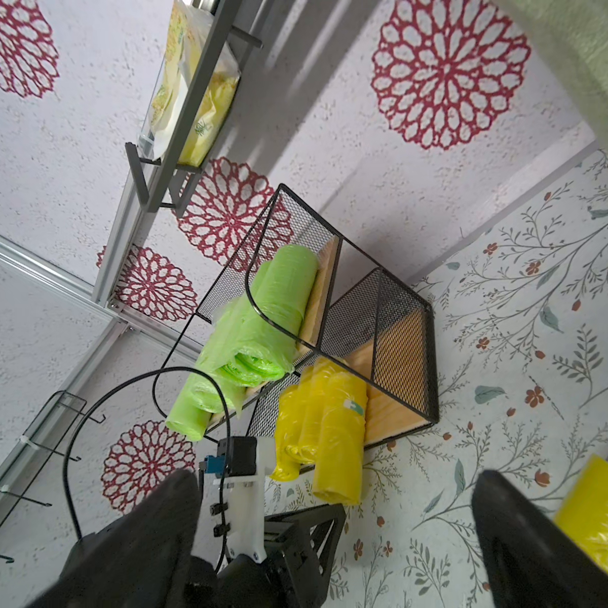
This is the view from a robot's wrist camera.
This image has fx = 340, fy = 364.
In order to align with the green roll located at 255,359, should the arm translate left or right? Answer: left
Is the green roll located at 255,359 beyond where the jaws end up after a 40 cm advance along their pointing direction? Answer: no
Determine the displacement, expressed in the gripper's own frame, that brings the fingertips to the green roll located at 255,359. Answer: left: 7.9 cm; down: 10.9 cm; forward: 20.6 cm
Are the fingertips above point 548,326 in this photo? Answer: no
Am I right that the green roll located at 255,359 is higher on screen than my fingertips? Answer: yes
